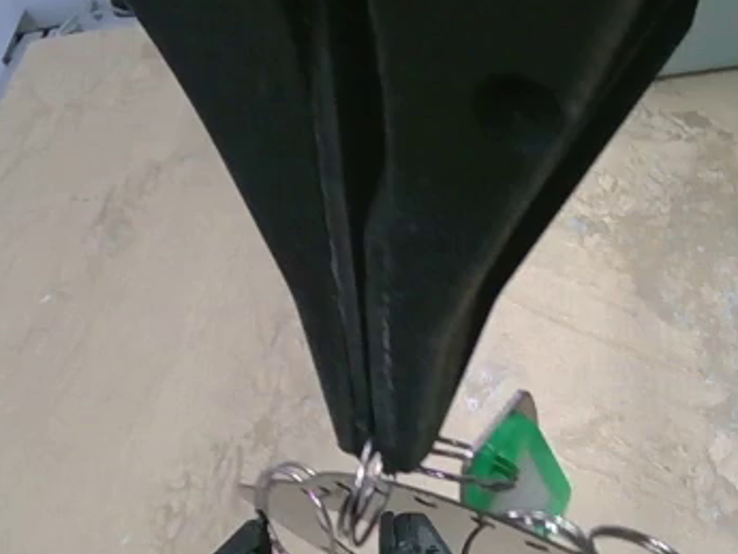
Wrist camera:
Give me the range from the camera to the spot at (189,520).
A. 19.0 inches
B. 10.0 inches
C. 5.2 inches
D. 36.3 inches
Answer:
A.
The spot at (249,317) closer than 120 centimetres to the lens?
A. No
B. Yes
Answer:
B.
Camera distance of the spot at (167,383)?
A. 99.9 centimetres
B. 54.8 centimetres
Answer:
B.
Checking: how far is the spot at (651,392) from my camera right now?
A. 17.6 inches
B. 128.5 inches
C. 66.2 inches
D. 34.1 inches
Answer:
A.
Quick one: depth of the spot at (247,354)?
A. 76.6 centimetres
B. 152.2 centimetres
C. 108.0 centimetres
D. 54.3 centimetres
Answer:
D.
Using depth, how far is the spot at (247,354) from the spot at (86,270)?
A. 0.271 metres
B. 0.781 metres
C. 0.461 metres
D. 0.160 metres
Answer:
D.
